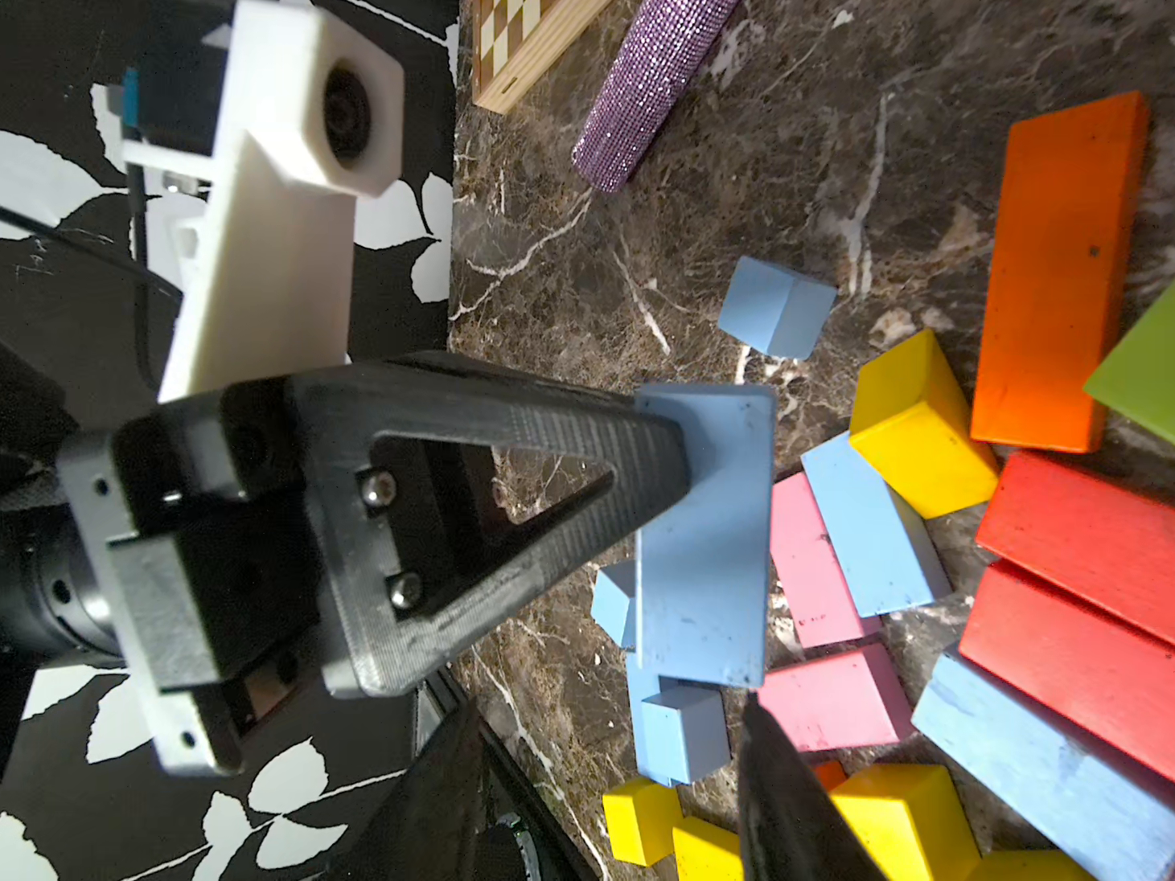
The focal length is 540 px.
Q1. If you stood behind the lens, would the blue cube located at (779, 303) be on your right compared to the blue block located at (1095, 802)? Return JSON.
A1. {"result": "no"}

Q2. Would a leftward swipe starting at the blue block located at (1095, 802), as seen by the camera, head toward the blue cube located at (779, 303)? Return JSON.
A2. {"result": "yes"}

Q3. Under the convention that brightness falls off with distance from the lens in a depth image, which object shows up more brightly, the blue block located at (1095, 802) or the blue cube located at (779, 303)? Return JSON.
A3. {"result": "the blue block"}

